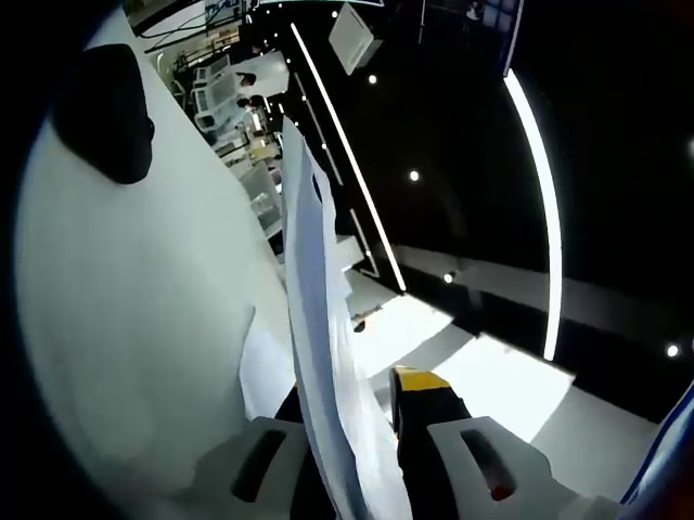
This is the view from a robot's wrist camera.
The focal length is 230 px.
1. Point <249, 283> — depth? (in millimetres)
323 millimetres
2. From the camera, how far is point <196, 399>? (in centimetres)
7.3 centimetres
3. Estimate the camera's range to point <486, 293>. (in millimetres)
2877 millimetres
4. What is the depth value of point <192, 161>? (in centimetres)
22.5 centimetres
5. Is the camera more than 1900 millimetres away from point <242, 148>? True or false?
true
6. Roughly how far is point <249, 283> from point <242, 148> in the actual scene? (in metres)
3.880 metres
